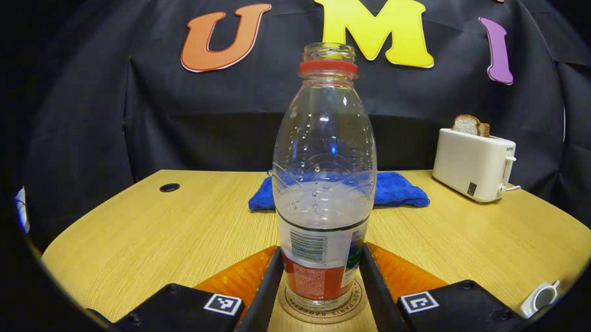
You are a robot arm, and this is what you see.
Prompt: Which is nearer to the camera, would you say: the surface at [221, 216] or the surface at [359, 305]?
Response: The surface at [359, 305].

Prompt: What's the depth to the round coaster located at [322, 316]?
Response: 13.1 centimeters.

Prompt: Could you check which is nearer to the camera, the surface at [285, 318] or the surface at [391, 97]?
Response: The surface at [285, 318].

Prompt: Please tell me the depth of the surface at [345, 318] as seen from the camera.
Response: 12.8 centimeters.

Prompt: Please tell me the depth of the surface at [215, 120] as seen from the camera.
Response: 52.6 centimeters.

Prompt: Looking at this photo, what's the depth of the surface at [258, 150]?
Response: 55.3 centimeters.

